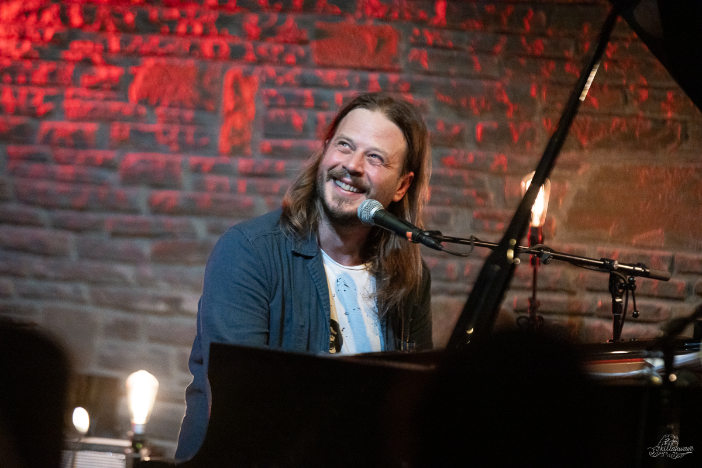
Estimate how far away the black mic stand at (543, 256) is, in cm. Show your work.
Edges: (439, 235), (618, 340)
Physical size across the view ≈ 33.6 cm
Size in pixels = √((618 - 439)² + (340 - 235)²) = 208 px
Focal length ≈ 2460 px
Distance from the camera = focal length × physical size / size in pixels = 2460 × 33.6 / 208 = 397.4 cm
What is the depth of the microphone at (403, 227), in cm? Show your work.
Edges: (357, 212), (443, 246)
Physical size across the view ≈ 14.6 cm
Size in pixels = √((443 - 357)² + (246 - 212)²) = 92 px
Distance from the camera = focal length × physical size / size in pixels = 2460 × 14.6 / 92 = 390.4 cm
